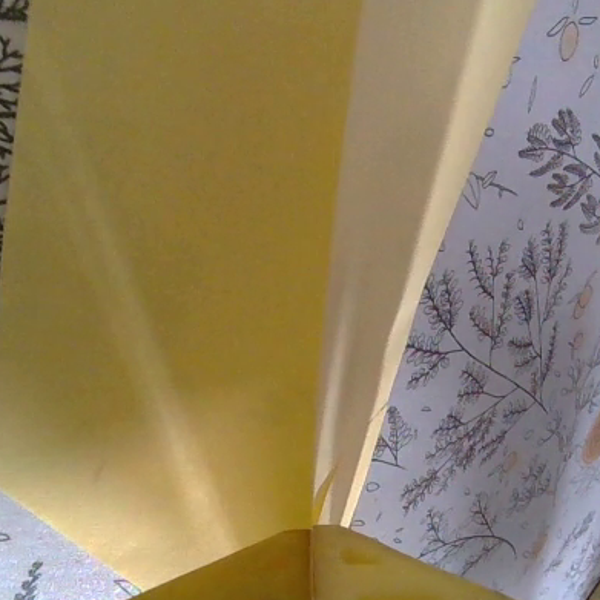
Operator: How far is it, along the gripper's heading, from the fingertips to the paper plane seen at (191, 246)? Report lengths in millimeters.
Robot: 11
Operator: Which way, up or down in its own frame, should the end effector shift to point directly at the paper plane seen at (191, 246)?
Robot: up
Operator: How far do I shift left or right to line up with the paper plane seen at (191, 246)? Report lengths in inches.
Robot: left 0.7
